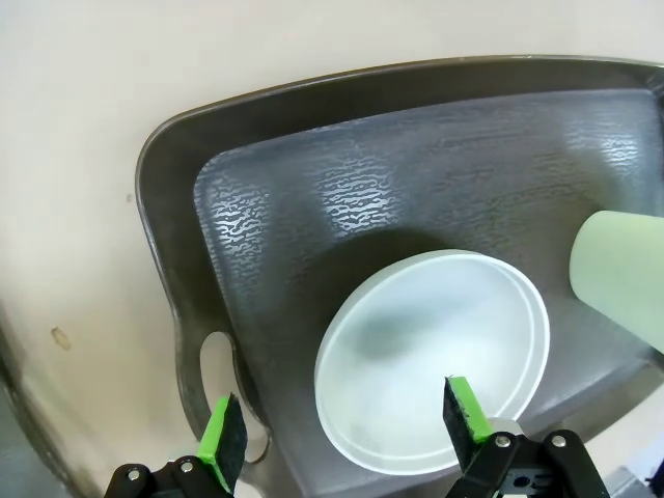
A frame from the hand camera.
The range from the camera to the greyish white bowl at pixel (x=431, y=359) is 7.8 inches.
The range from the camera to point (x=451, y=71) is 6.2 inches.
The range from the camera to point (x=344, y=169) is 7.2 inches.
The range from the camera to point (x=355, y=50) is 6.8 inches.
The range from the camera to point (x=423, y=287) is 7.3 inches.
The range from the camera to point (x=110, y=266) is 7.0 inches.
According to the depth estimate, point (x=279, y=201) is 7.1 inches from the camera.
